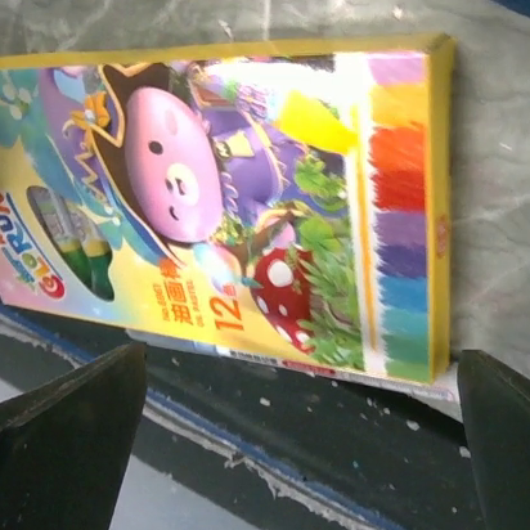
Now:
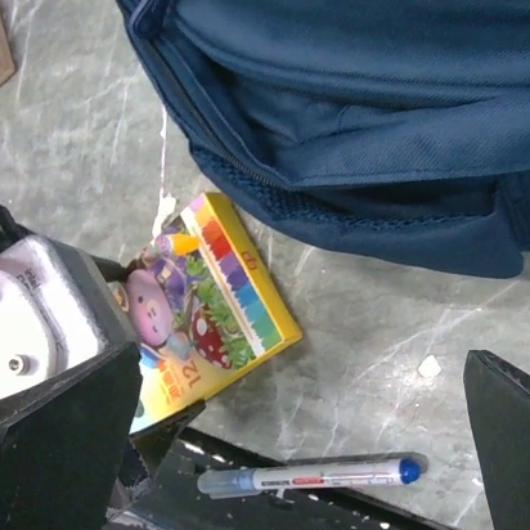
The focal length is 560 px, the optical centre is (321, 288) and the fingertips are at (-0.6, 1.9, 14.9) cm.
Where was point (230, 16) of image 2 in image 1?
out of view
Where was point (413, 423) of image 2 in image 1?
[502, 321]
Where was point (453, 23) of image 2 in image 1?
out of view
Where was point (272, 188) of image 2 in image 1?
out of view
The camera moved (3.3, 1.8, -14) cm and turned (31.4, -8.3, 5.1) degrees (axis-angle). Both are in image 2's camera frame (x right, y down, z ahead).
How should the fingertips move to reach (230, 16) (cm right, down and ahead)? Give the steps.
Match in image 1: out of view, so can't triangulate
Depth: about 21.5 cm
Right of the camera = (x - centre x) * depth / focal length = (230 - 321) * 21.5 / 560 = -3.5 cm
Down from the camera = (y - centre y) * depth / focal length = (16 - 288) * 21.5 / 560 = -10.4 cm
From the fingertips = (right, down, depth) - fingertips = (-3.5, -10.4, 21.5) - (-0.6, 1.9, 14.9) = (-2.9, -12.3, 6.6) cm
Between the fingers? no
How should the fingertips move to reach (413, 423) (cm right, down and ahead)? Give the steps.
Match in image 1: (502, 321)
Lens distortion: small
Without the rotation = (502, 321) rotated by (-31.4, 8.3, -5.1) degrees = (669, 665)
Shift in x = 669 - 413 = 256 px
Pixels from centre = 669 - 321 = 348 px
Depth = (focal length * move right - pixels from centre * move ahead) / shift = (560 * 3.3 - 348 * (-14)) / 256 = (1848 - (-4872)) / 256 = 6720 / 256 = 26.2 cm
Right of the camera = (x - centre x) * depth / focal length = (413 - 321) * 26.2 / 560 = 4.3 cm
Down from the camera = (y - centre y) * depth / focal length = (423 - 288) * 26.2 / 560 = 6.3 cm
From the fingertips = (right, down, depth) - fingertips = (4.3, 6.3, 26.2) - (-0.6, 1.9, 14.9) = (4.9, 4.4, 11.3) cm
Between the fingers? no
